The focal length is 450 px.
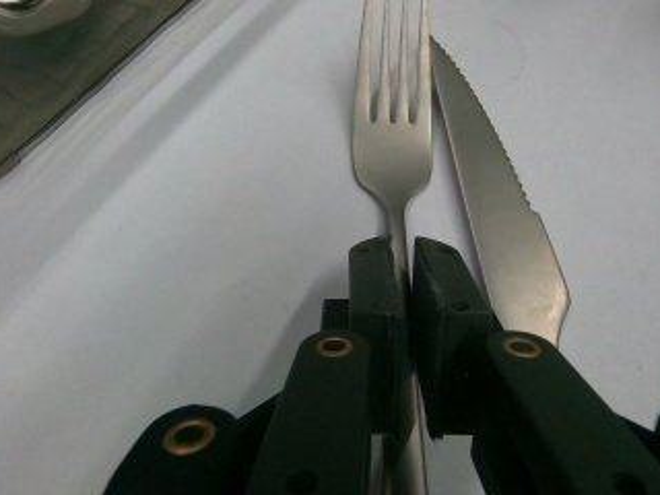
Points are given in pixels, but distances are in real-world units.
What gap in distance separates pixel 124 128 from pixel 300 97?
0.179 feet

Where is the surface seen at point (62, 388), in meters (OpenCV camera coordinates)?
(-0.062, 0.033, 0.108)

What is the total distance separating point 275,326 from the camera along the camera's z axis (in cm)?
11.2

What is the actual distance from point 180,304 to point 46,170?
0.201 feet

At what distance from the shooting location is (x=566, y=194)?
12.4 cm

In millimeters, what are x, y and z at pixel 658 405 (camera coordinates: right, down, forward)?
(77, 37, 99)

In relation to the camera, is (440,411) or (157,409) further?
(157,409)

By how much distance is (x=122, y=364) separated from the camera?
11.0 centimetres

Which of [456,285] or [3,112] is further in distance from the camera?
[3,112]

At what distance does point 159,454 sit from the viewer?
5.4 centimetres

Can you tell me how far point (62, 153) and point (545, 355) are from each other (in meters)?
0.140

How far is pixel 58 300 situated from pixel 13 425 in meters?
0.030

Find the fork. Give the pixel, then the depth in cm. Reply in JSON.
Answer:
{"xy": [392, 135], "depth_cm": 12.1}

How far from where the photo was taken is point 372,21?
0.156m

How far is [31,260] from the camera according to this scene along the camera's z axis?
123 millimetres

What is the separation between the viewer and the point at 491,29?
0.155 m

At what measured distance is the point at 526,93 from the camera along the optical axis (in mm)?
141

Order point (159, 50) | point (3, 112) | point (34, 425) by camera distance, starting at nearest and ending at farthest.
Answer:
point (34, 425) → point (3, 112) → point (159, 50)
